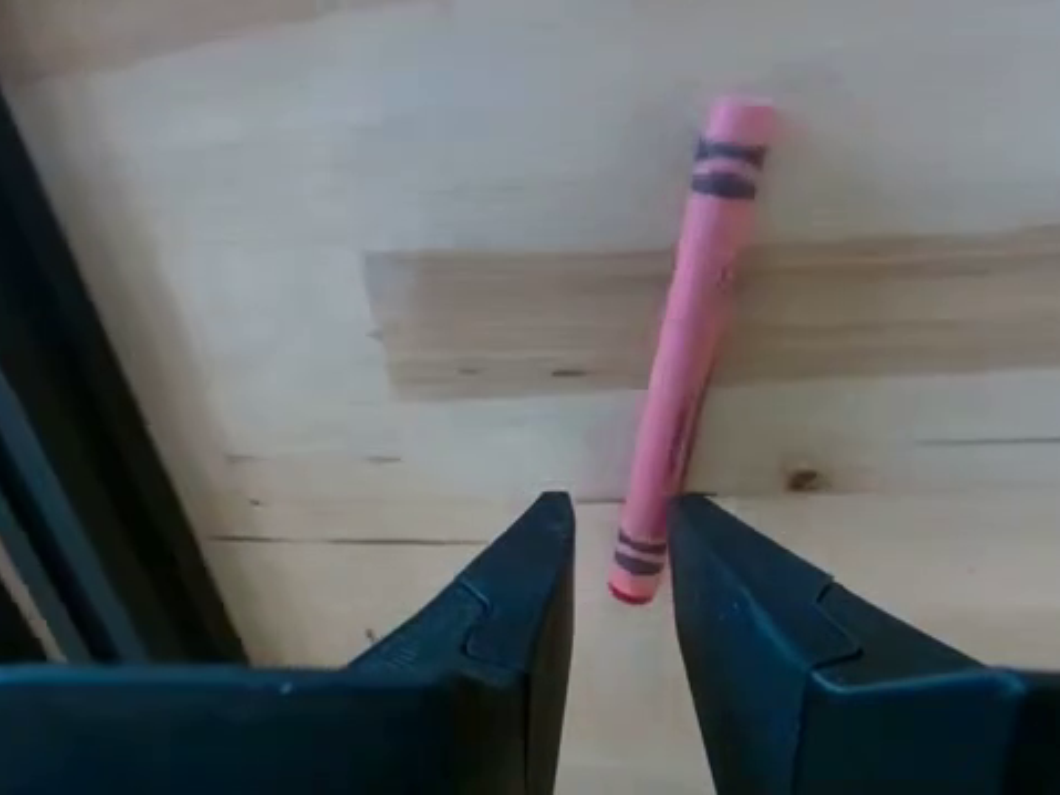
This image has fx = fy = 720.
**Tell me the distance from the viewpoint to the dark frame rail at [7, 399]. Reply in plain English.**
Approximately 111 millimetres.

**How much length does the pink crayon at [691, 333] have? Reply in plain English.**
80 millimetres end to end.

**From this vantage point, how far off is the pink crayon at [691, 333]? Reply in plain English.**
It's about 101 millimetres away.

